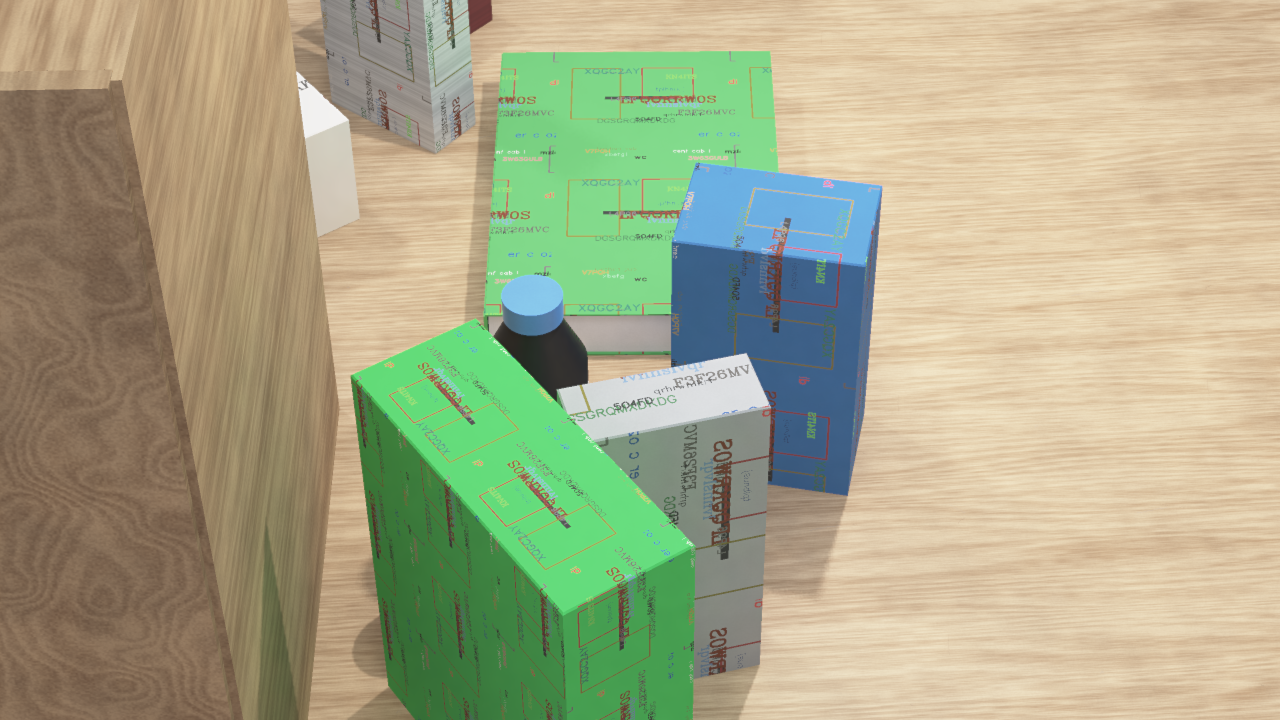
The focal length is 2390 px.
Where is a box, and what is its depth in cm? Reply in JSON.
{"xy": [783, 305], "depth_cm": 117.5}
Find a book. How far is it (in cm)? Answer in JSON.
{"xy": [614, 176], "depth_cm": 140.5}
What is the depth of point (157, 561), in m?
0.882
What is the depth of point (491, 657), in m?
1.015
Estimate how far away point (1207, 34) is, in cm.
155.8
